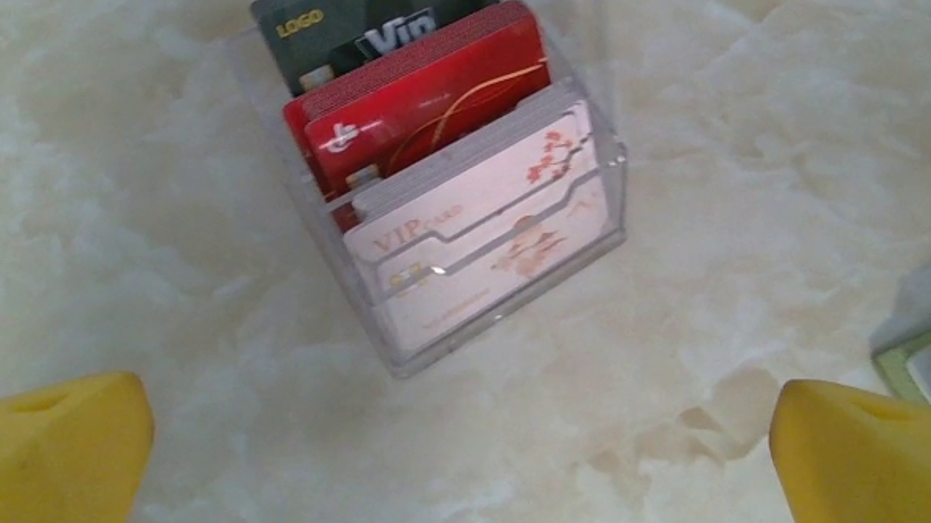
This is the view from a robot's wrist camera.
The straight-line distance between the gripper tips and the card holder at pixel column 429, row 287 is 0.115 meters.
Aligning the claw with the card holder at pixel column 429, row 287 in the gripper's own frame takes 0.010 meters left and 0.051 meters down.
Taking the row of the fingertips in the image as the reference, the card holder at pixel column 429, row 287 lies above it.
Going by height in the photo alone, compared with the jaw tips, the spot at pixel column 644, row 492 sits lower.
